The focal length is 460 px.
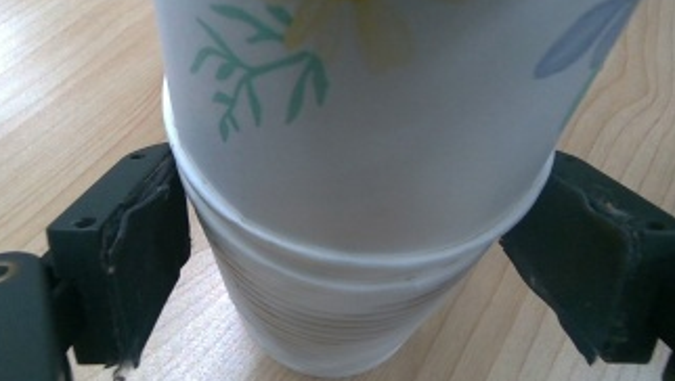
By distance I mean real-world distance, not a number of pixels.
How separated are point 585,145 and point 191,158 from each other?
0.685 ft

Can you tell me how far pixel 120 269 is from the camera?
74 mm

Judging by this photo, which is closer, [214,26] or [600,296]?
[214,26]

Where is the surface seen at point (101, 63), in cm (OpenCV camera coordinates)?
(-12.2, -6.6, 22.8)

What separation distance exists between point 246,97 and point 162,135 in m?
0.17

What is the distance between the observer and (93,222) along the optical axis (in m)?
0.07

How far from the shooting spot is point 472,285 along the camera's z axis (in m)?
0.18

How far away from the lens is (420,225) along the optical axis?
0.211ft

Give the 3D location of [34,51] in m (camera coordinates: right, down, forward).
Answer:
(-0.159, -0.073, 0.229)

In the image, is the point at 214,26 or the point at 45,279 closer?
the point at 214,26

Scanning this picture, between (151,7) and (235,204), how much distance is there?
0.23 metres

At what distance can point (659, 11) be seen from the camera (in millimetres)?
280

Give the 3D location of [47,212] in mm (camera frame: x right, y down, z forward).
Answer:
(-121, 9, 185)

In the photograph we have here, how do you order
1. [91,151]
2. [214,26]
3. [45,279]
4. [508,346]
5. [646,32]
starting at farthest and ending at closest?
[646,32] > [91,151] > [508,346] > [45,279] > [214,26]

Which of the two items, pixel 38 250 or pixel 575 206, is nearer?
pixel 575 206

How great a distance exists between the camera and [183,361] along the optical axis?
160 mm

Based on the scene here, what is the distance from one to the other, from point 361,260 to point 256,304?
39mm

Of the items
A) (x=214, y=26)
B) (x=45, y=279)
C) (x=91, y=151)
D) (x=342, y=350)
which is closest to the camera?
(x=214, y=26)

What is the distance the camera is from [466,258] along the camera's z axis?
0.07 metres

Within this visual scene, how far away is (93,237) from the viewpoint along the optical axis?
68 millimetres

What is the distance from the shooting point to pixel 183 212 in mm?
96

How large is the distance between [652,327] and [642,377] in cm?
11.9

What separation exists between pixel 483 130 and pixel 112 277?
60mm
